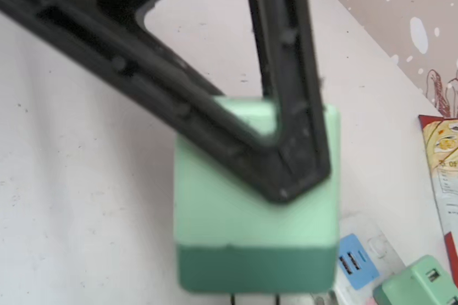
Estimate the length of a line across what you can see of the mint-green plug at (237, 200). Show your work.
Physical span ≈ 3.8 cm
Edge pixels: (174, 200), (339, 200)
Span in pixels = 339 − 174 = 165 px
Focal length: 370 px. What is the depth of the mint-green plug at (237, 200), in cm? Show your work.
Distance = focal length × physical span ÷ span in pixels = 370 × 3.8 ÷ 165 = 8.5 cm
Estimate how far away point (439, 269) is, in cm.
24.3
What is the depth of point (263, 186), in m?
0.080
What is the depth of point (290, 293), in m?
0.089
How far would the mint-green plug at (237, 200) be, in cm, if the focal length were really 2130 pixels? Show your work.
Distance = focal length × physical span ÷ span in pixels = 2130 × 3.8 ÷ 165 = 49.1 cm
